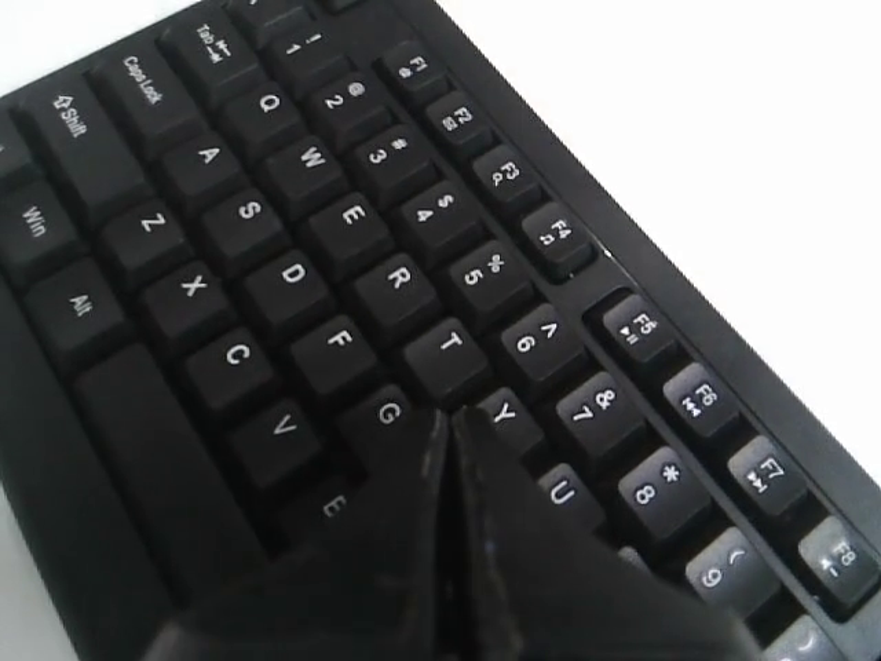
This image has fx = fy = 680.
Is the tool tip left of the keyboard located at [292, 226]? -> No.
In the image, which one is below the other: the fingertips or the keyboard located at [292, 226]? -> The fingertips.
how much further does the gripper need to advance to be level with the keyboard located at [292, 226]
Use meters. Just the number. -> 0.052
